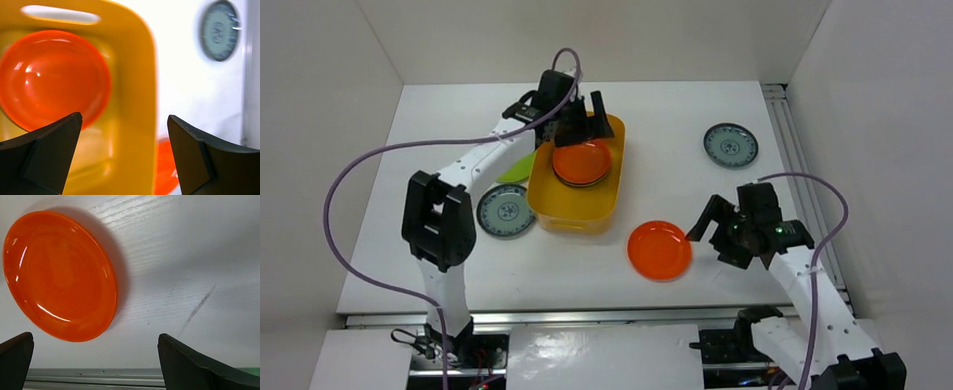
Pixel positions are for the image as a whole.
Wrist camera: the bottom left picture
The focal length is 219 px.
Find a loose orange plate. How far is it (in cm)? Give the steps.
Location: (59, 275)
Edge pixels: (21, 217), (99, 335)
Span in pixels = √((99 - 21)² + (335 - 217)²) = 141 px
Actual span ≈ 14.8 cm
Distance = focal length × actual span / span in pixels = 219 × 14.8 / 141 = 23.0 cm
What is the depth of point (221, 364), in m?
0.090
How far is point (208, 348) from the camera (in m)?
0.210
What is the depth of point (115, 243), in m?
0.203
